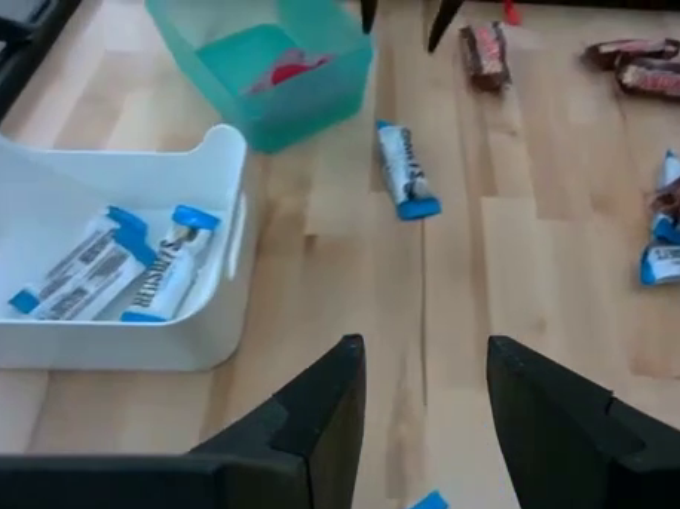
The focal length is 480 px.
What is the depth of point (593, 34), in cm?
50.2
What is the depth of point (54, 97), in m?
0.42
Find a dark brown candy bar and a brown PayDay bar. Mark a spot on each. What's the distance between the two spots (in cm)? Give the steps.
Dark brown candy bar: at (480, 36), depth ≈ 45.8 cm
Brown PayDay bar: at (658, 79), depth ≈ 43.3 cm
Gap in the image plane ≈ 16.5 cm
Depth gap = 45.8 − 43.3 = 2.5 cm
Total distance = √(gap in the image plane² + depth gap²) = √(16.5² + 2.5²) = 16.7 cm
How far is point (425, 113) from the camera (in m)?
0.43
